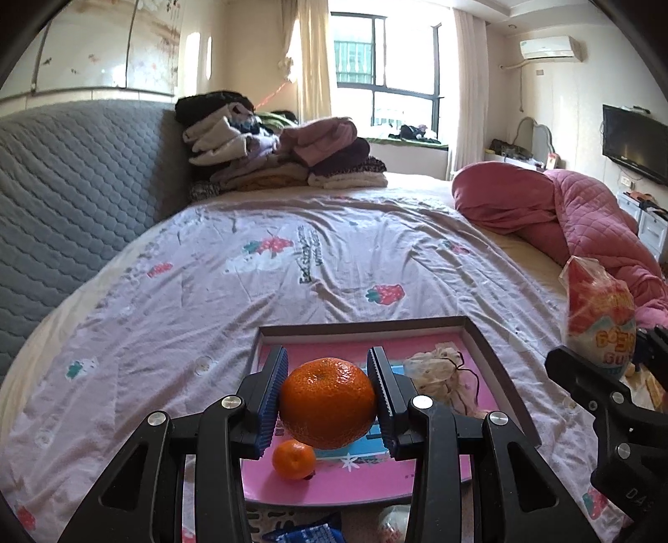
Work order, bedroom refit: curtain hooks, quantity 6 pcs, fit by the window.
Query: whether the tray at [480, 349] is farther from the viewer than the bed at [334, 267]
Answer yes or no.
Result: no
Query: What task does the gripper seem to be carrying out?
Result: picking up or placing an orange fruit
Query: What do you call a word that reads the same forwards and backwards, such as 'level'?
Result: a palindrome
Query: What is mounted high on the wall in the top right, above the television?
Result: an air conditioner
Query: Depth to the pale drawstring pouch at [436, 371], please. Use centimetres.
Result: 24.3 cm
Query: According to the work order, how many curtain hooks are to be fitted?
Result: 6 pcs
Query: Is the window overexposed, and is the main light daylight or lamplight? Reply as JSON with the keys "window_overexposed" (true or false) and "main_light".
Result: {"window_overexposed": true, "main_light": "daylight"}
